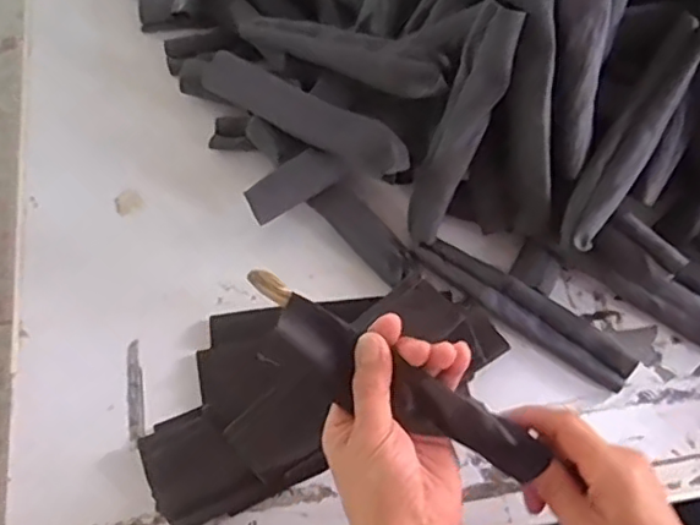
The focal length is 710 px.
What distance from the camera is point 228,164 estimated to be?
0.61m

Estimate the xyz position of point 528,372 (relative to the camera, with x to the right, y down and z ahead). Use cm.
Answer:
(13.5, 8.3, 53.3)

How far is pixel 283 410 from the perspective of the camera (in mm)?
513

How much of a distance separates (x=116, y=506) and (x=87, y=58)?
40.3cm

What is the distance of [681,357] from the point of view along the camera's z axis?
539 millimetres

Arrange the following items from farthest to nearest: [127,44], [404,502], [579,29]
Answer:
[127,44] > [579,29] > [404,502]

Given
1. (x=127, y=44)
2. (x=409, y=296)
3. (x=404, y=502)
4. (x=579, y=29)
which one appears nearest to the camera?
(x=404, y=502)

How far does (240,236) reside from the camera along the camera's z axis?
0.58m

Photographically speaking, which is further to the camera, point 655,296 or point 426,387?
point 655,296

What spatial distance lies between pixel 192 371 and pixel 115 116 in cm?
25.2

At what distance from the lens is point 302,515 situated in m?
0.49

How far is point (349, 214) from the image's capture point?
56.5 cm

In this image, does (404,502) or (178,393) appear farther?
(178,393)

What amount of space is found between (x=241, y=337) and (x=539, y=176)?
254 mm

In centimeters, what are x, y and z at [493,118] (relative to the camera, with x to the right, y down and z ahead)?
(10.8, -10.9, 53.0)

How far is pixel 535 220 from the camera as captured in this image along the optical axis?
0.54 m

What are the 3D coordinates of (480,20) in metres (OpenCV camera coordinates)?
(0.092, -0.170, 0.494)

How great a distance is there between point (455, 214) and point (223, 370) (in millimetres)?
225

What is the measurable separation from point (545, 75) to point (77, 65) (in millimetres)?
424

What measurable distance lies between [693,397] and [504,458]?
19.9 centimetres

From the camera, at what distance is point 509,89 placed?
0.51m

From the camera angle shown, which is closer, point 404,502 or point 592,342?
point 404,502

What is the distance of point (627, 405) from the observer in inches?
20.56
